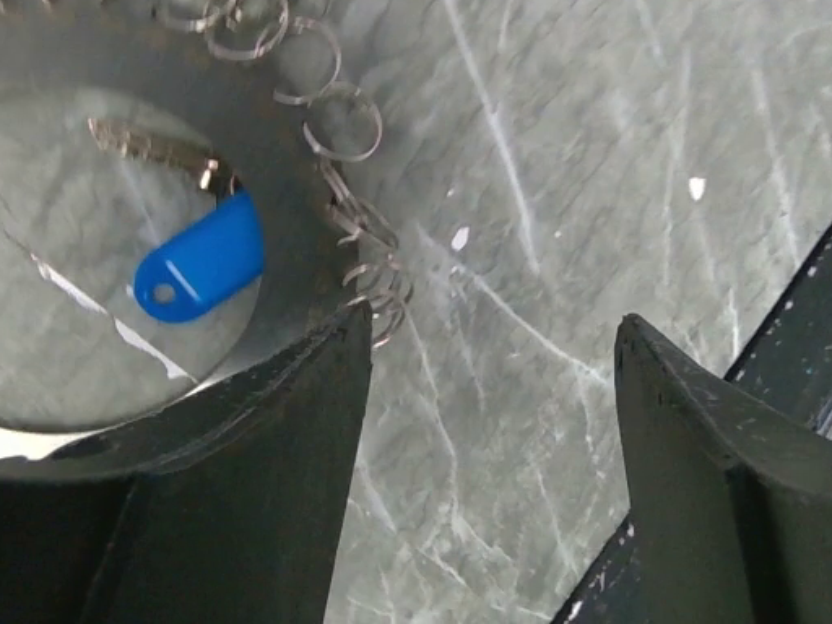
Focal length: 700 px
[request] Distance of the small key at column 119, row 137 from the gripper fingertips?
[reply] 4.3 inches
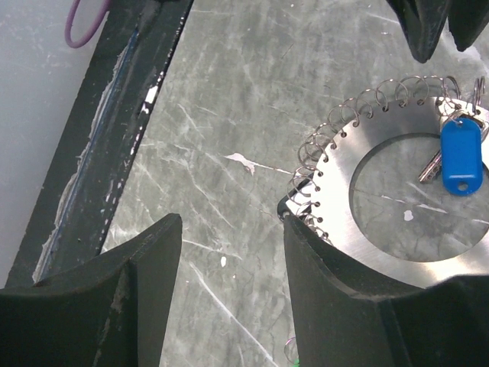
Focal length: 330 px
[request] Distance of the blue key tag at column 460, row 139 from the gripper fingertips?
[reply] 6.4 inches
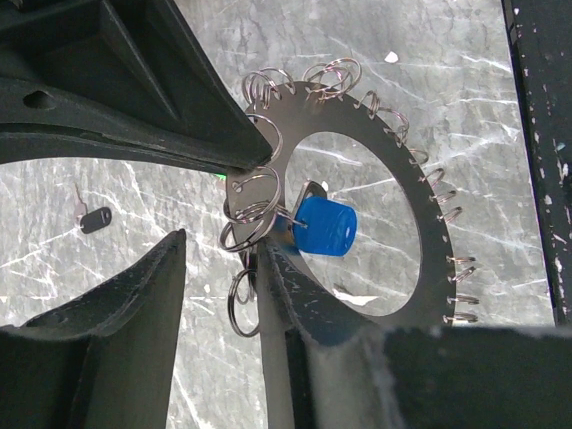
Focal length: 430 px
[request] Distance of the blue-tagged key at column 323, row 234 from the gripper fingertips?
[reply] 1.8 inches
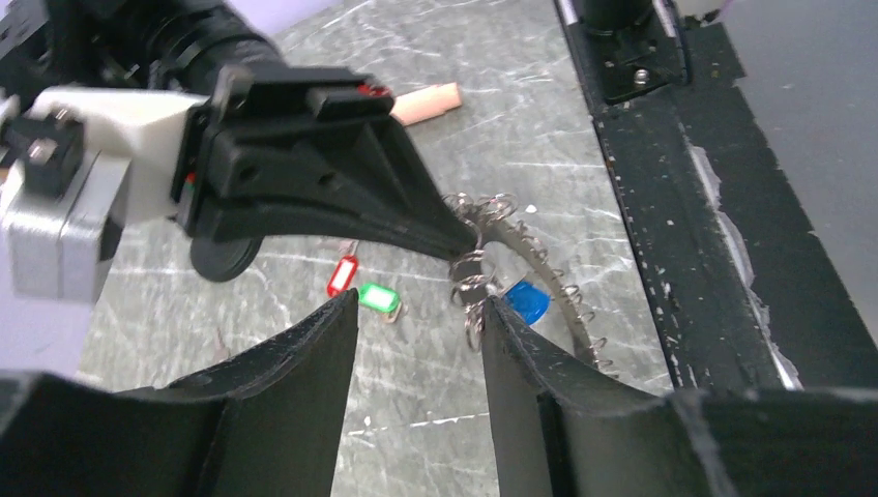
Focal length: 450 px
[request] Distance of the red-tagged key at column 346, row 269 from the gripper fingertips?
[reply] 13.2 inches
